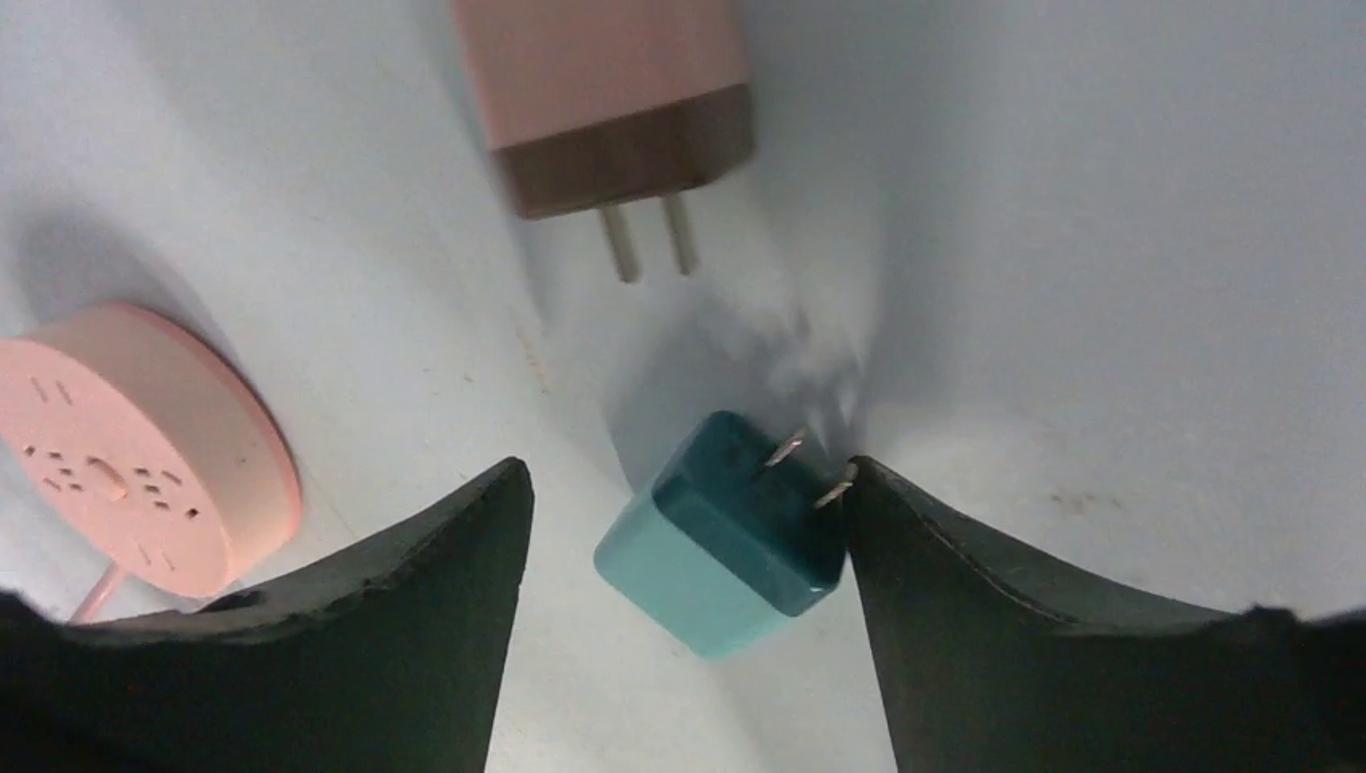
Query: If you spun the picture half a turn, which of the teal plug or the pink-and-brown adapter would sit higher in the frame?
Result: The teal plug.
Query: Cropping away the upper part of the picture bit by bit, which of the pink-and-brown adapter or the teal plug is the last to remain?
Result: The teal plug.
